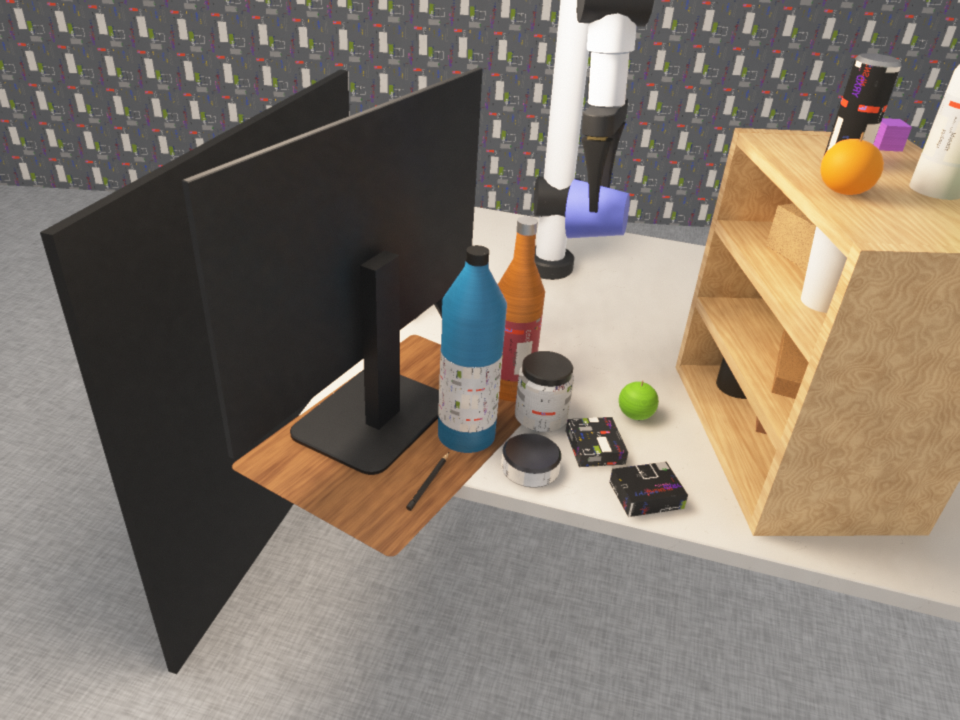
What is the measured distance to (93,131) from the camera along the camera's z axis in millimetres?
3419

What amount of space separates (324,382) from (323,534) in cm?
101.4

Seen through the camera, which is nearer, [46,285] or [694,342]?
[694,342]

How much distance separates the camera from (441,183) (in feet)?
3.693

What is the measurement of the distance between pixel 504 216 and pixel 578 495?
0.942 meters

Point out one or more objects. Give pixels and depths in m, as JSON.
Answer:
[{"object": "bottle", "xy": [521, 307], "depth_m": 1.143}, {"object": "cup", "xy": [600, 220], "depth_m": 1.083}]

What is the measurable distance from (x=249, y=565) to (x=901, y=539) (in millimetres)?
1395

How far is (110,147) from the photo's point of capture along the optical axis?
3.459 meters

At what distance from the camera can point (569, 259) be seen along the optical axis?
5.245 feet

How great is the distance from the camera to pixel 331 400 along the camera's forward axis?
3.942 feet

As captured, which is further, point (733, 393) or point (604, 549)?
point (604, 549)

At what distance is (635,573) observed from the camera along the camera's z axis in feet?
6.194

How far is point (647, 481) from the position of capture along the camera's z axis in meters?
1.065

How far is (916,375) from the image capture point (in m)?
0.887

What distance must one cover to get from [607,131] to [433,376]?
0.503 metres

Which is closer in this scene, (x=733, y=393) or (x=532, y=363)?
(x=532, y=363)

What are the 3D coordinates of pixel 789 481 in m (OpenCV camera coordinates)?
(0.395, 0.155, 0.975)

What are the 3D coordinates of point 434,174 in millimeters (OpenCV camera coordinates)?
(-65, -267, 1100)
